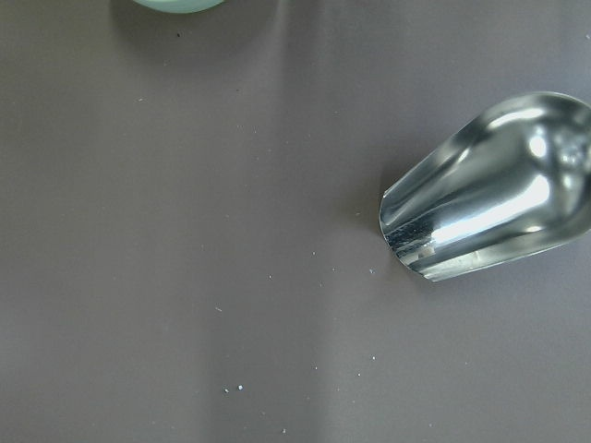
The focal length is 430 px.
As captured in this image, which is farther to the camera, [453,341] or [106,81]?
[106,81]

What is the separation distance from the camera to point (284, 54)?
32.4 cm

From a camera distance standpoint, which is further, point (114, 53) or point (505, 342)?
point (114, 53)

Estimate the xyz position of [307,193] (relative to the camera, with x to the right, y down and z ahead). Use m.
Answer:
(0.009, -0.020, 0.321)

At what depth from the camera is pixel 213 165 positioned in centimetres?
32.9

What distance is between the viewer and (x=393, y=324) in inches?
12.33

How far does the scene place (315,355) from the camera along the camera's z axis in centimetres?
31.9

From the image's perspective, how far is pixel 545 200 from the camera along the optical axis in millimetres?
273

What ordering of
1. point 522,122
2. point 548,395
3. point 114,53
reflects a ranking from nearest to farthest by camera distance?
point 522,122 < point 548,395 < point 114,53

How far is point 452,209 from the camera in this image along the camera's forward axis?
11.41 inches

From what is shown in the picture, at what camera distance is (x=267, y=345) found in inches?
12.69

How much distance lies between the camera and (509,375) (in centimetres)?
30.4

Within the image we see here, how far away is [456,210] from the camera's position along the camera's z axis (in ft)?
0.948

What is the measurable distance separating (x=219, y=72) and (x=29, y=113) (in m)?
0.161

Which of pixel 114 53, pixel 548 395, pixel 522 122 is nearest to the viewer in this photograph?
pixel 522 122

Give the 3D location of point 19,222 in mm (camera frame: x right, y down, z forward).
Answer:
(-223, 2, 344)

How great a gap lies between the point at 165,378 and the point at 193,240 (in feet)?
0.360

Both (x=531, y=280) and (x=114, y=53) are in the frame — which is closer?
(x=531, y=280)

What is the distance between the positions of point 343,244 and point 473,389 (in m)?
0.140

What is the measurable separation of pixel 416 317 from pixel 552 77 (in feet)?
0.652

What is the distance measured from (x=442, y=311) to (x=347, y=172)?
0.404ft

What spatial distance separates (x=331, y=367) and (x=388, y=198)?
13.2cm

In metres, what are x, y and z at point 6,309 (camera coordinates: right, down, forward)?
(-0.235, 0.073, 0.344)
